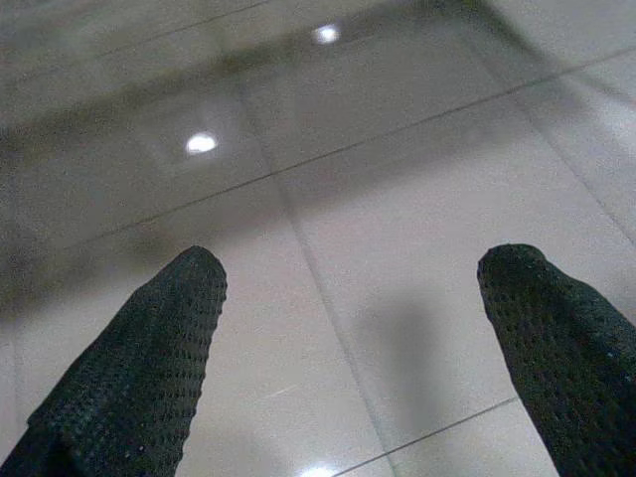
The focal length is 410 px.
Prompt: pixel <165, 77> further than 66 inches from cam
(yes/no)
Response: No

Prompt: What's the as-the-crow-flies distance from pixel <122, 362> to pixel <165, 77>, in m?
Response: 0.913 metres

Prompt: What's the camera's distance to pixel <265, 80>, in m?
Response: 0.830 metres

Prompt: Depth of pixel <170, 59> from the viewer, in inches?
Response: 33.9 inches

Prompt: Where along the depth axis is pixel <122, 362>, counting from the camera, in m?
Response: 0.061 metres

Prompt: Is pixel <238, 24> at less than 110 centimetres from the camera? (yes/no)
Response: Yes

